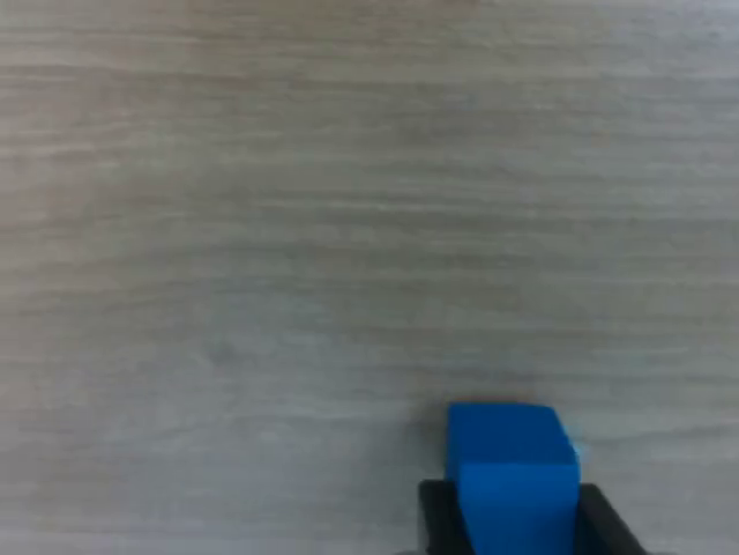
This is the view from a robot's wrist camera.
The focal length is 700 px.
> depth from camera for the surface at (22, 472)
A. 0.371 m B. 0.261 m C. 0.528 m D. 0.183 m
D
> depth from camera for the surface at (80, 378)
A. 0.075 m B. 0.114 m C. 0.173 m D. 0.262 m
C
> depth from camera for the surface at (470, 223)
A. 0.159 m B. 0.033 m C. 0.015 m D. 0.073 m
A
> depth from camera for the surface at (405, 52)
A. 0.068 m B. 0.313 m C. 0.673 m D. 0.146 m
D
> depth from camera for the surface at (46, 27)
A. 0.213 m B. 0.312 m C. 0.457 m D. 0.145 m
D
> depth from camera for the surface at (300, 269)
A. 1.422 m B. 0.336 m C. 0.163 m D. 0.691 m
C
